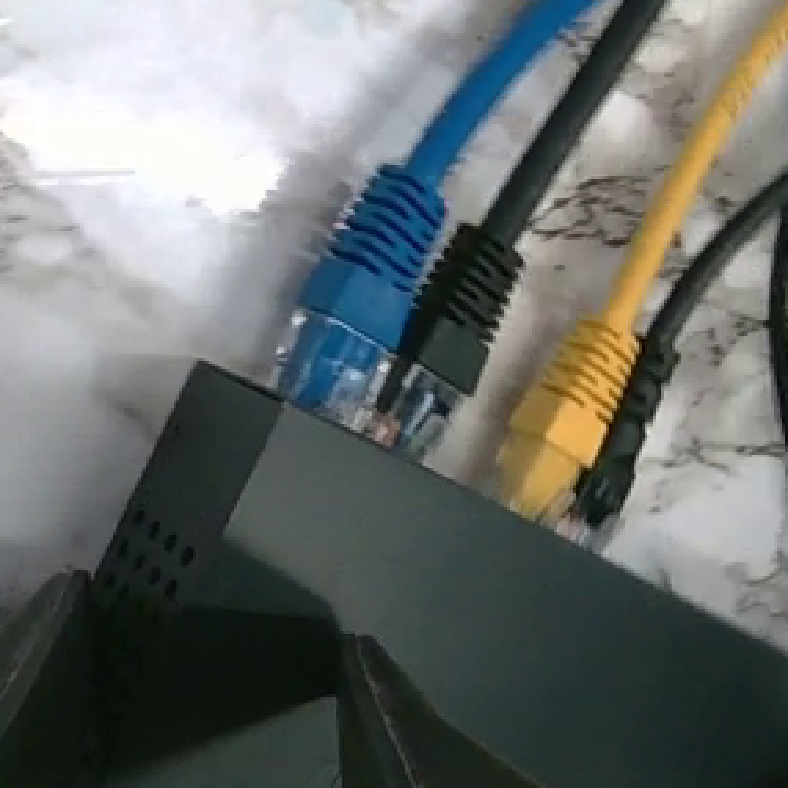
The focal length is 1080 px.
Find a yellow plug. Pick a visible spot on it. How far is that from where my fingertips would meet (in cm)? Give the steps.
Where the fingertips would meet: pixel (228, 656), depth ≈ 14.9 cm
Yellow plug: pixel (557, 431), depth ≈ 17.3 cm
Ahead = object depth - fingertip depth = 17.3 - 14.9 = 2.4 cm
Right of the fingertips ≈ 5.2 cm
Down from the fingertips ≈ -3.3 cm
Straight-line distance = √(ahead² + right² + down²) = √(2.4² + 5.2² + (-3.3)²) = 6.6 cm
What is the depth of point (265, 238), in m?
0.152
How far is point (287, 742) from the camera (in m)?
0.151
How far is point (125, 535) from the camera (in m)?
0.151
